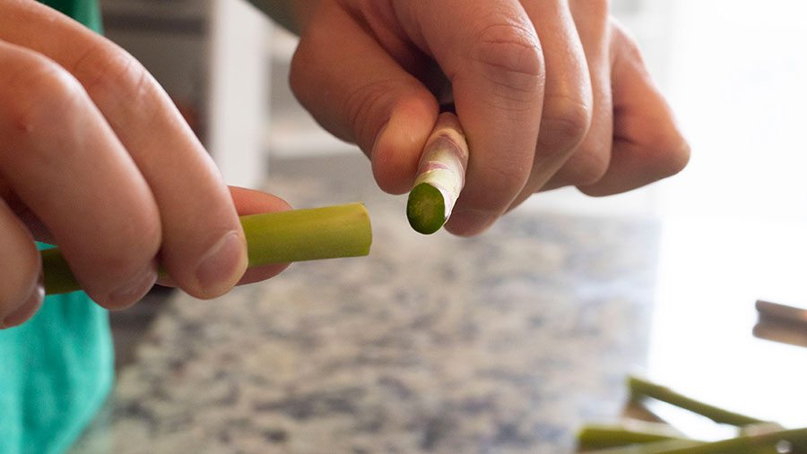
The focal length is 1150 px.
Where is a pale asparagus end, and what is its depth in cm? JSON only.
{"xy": [438, 175], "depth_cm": 23.8}
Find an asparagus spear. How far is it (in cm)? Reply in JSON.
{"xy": [267, 241], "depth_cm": 24.2}
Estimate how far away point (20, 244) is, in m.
0.214
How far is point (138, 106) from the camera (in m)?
0.222
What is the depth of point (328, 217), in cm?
24.4
